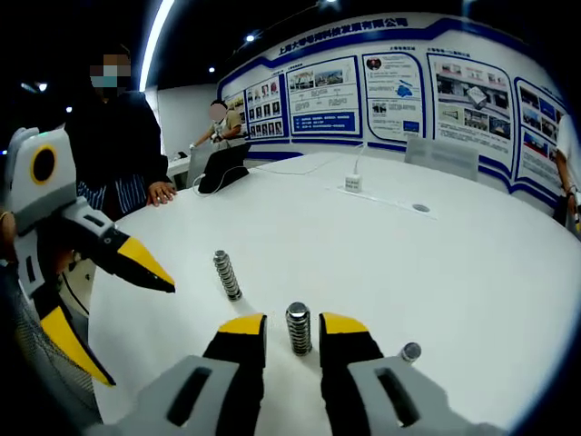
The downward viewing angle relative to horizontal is 26 degrees.
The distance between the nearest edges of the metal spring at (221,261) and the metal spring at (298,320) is 0.081m.
